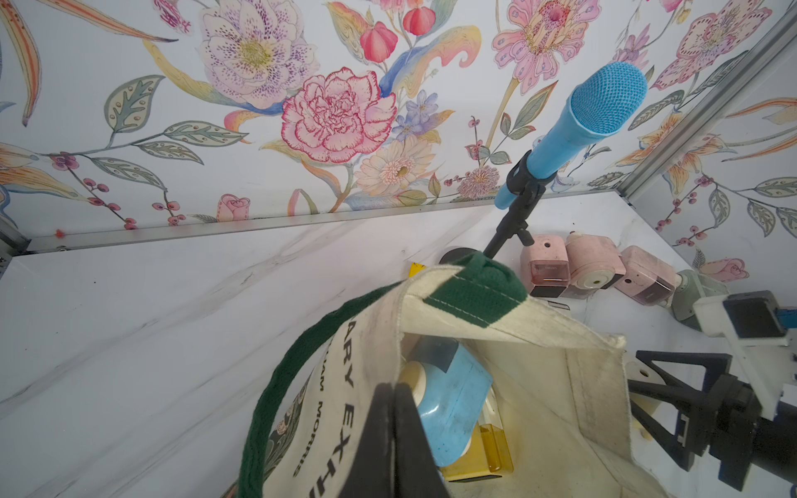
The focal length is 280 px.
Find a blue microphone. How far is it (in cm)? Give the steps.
Location: (604, 101)
Edge pixels: (567, 99), (599, 140)
Span in pixels = sqrt((599 - 567)**2 + (140 - 99)**2) = 52 px
True span ~ 4.1 cm
Depth = focal length * true span / span in pixels = 280 * 4.1 / 52 = 22.1 cm
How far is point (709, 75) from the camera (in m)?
0.52
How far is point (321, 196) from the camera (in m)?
0.47
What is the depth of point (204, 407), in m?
0.29
